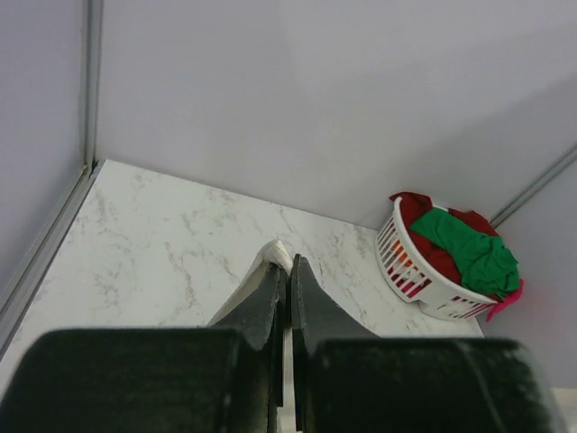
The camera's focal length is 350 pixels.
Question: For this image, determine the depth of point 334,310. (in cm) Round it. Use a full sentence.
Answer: In this image, the depth of point 334,310 is roughly 9 cm.

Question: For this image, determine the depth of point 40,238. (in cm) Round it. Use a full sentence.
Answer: In this image, the depth of point 40,238 is roughly 70 cm.

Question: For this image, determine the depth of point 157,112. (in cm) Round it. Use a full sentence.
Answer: In this image, the depth of point 157,112 is roughly 82 cm.

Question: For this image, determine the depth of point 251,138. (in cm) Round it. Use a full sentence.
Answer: In this image, the depth of point 251,138 is roughly 89 cm.

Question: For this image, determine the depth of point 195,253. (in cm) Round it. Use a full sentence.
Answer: In this image, the depth of point 195,253 is roughly 81 cm.

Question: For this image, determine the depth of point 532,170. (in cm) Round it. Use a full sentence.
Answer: In this image, the depth of point 532,170 is roughly 102 cm.

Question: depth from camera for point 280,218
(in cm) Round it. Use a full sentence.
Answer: Point 280,218 appears at a camera distance of 101 cm.

